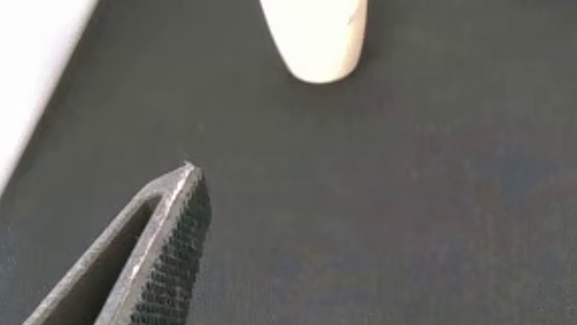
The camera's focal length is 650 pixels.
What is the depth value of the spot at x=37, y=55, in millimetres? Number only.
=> 509
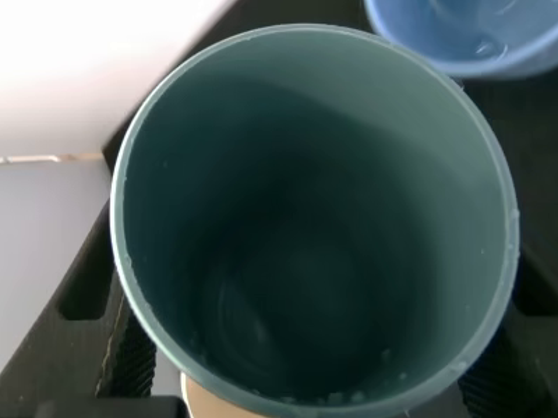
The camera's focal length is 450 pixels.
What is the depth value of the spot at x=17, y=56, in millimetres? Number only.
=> 338
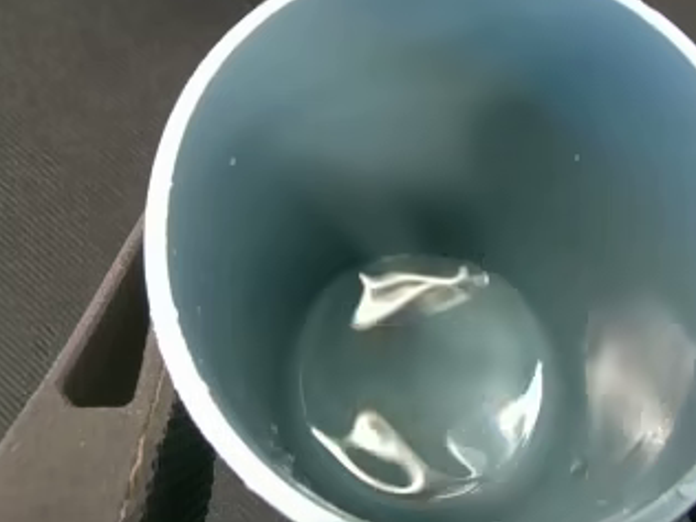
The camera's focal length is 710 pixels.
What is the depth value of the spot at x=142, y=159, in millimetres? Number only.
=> 223
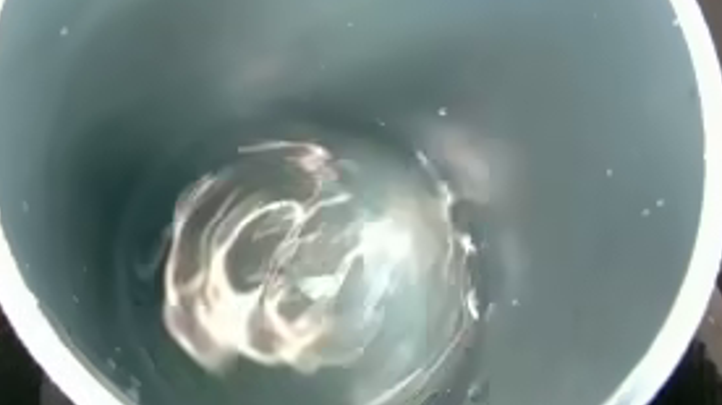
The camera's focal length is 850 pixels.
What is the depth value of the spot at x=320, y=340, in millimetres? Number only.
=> 139
